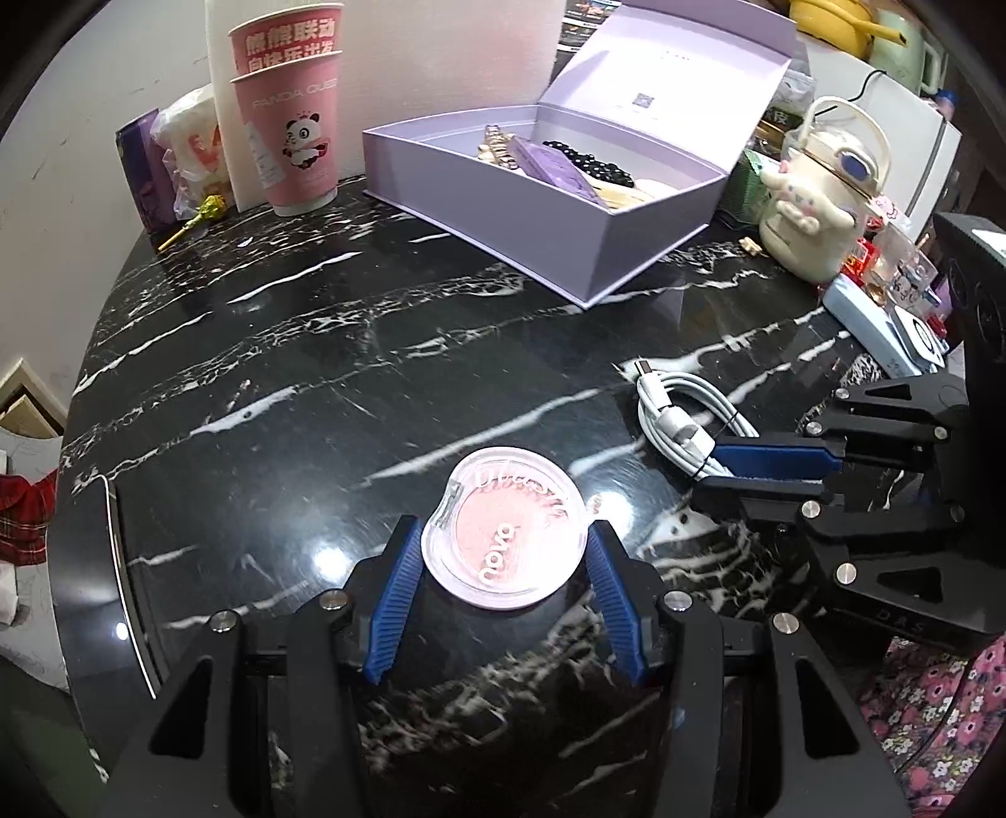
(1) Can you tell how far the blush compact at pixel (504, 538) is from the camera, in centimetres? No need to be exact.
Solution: Estimated at 12 centimetres.
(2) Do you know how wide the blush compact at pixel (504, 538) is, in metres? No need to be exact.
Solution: 0.05 metres or so.
